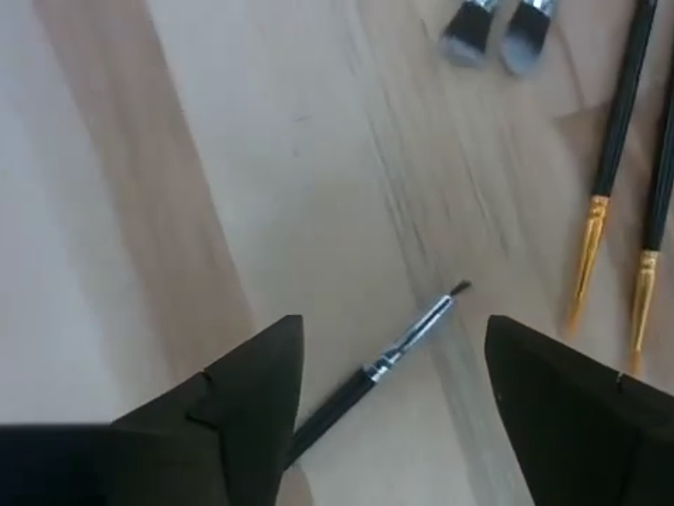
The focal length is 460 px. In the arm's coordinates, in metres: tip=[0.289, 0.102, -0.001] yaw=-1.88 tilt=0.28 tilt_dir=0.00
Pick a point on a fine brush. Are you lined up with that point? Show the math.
Fine brush: at (369, 374)
Where the gripper would land: (404, 325)
Gap right in the image ≈ -0.009 m
Gap up in the image ≈ -0.013 m
Image right, in the arm's axes = (cos(yaw), sin(yaw)) = (cos(-1.88), sin(-1.88)) = (-0.304, -0.953)
Image up, in the arm's axes = (-sin(yaw), cos(yaw)) = (0.953, -0.304)
Move = gap right * image right + gap up * image up = -0.009 * (-0.304, -0.953) + (-0.013) * (0.953, -0.304) = (-0.010, 0.013) m
New position = tip + move = (0.289, 0.102) + (-0.010, 0.013) = (0.279, 0.115) m
Distance to move = sqrt((-0.010)^2 + 0.013^2) = 0.016 m
Lined up (within 0.02 m)? 0.016 < 0.02, so yes
